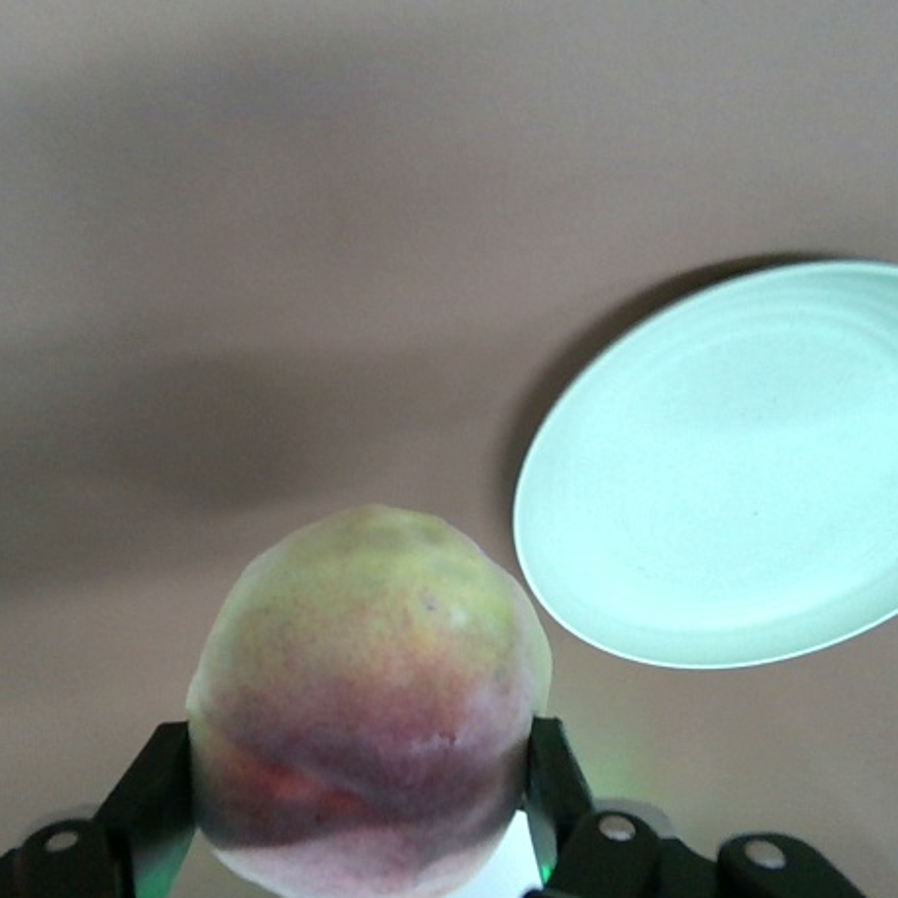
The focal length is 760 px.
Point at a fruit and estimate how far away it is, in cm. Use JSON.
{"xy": [369, 691], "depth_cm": 12.8}
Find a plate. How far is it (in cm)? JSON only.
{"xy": [787, 455], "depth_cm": 35.0}
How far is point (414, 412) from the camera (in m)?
0.344
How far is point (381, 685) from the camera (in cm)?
12.8
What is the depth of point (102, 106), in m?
0.268
